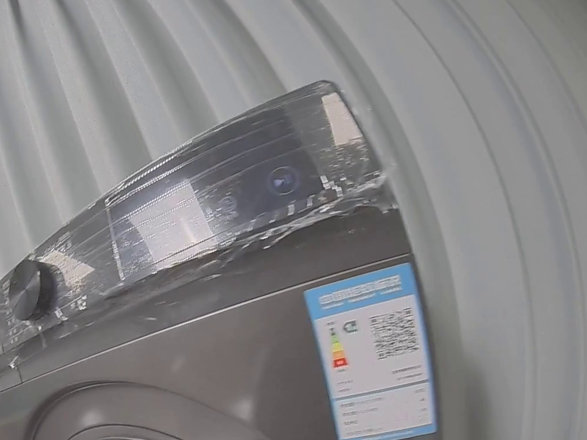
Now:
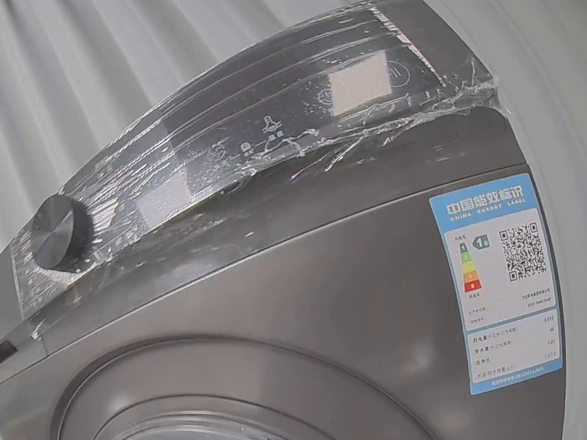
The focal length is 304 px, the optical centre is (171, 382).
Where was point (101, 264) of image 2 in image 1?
[61, 321]
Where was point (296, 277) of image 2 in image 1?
[200, 347]
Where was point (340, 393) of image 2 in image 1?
[236, 437]
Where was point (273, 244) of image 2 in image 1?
[183, 321]
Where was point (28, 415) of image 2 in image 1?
[6, 418]
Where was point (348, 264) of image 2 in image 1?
[239, 340]
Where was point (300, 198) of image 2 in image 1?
[203, 287]
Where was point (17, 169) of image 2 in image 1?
[15, 184]
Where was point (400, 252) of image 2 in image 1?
[280, 334]
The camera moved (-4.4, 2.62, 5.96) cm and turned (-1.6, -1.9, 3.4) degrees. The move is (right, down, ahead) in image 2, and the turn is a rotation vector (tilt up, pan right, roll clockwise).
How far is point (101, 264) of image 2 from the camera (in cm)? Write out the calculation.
Match in image 1: (61, 321)
Lens distortion: too large to triangulate
Depth by eye ~ 20.4 cm
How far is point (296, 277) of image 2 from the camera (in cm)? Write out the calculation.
Match in image 1: (200, 347)
Lens distortion: too large to triangulate
Depth by eye ~ 15.9 cm
